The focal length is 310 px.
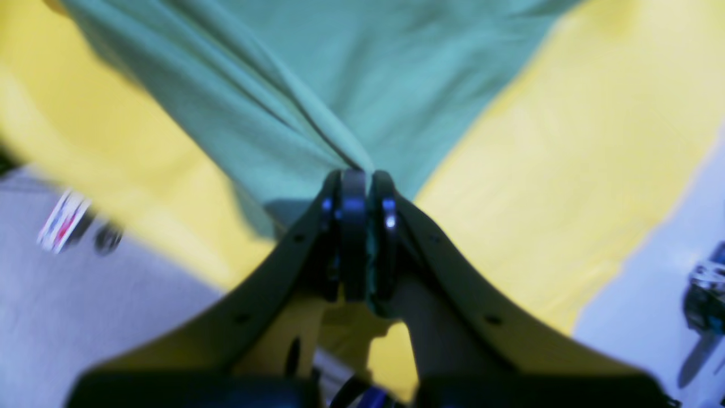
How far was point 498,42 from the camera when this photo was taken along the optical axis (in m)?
0.19

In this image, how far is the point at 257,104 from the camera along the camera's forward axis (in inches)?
5.76

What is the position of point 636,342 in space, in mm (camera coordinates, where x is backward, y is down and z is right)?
(-302, 136, 271)

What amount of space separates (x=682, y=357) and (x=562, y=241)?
0.25 meters

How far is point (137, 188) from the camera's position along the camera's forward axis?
0.527 ft

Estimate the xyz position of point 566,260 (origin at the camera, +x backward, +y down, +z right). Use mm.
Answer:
(-250, 45, 164)

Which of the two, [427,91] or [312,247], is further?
[427,91]

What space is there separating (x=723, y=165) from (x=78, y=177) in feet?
1.56

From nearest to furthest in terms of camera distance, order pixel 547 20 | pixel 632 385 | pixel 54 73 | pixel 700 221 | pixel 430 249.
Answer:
pixel 632 385 < pixel 430 249 < pixel 54 73 < pixel 547 20 < pixel 700 221

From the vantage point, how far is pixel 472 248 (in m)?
0.23

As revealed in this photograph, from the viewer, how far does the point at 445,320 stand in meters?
0.07

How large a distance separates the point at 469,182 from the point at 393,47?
0.10 m

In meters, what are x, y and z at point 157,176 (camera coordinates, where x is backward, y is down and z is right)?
(-0.162, -0.015, -0.107)

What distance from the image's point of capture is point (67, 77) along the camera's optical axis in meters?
0.14

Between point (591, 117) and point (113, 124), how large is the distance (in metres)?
0.29

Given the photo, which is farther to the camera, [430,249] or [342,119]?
[342,119]

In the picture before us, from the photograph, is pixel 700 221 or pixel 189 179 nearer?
pixel 189 179

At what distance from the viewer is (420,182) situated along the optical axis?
19.3cm

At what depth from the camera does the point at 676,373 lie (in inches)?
13.28

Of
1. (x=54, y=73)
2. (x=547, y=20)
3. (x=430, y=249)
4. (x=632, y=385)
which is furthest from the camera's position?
(x=547, y=20)

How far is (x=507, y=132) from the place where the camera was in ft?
0.68

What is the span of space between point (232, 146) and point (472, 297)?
0.429 ft

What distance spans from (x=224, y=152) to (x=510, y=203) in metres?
0.19
